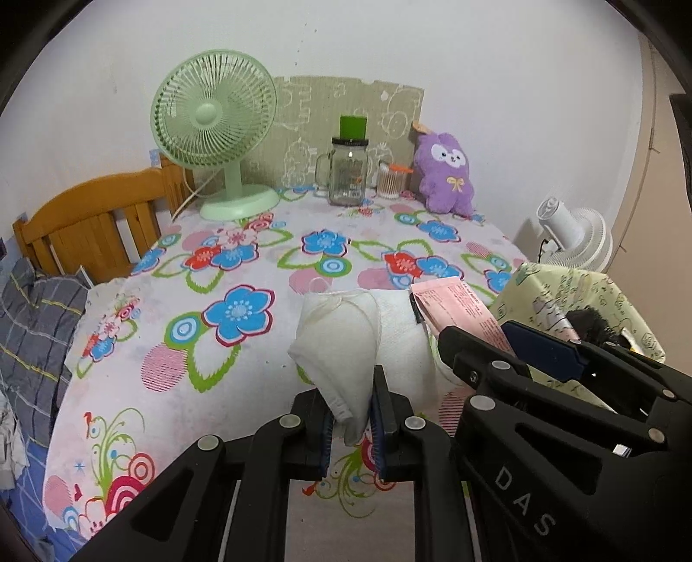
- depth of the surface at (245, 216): 46.2 centimetres
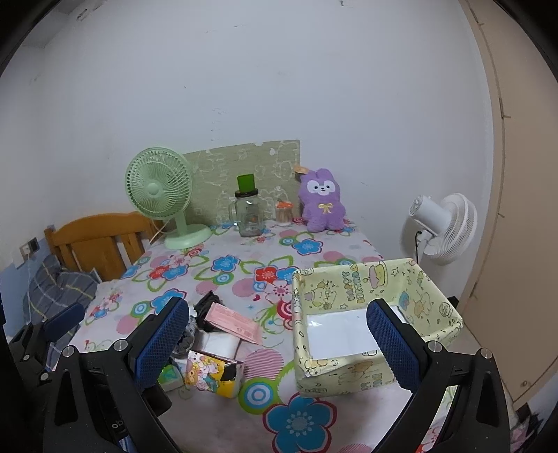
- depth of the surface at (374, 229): 82.0 centimetres
